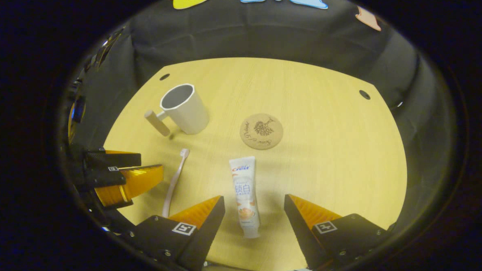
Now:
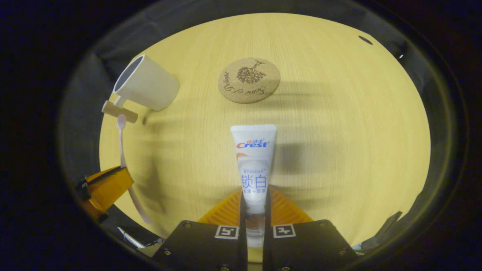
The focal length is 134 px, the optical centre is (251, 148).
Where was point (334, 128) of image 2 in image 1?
[308, 169]
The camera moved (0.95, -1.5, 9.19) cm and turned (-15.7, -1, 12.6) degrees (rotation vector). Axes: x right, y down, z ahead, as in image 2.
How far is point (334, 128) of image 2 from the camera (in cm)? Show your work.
Match in image 1: (308, 169)
Lens distortion: too large to triangulate
Estimated depth ≈ 14.0 cm
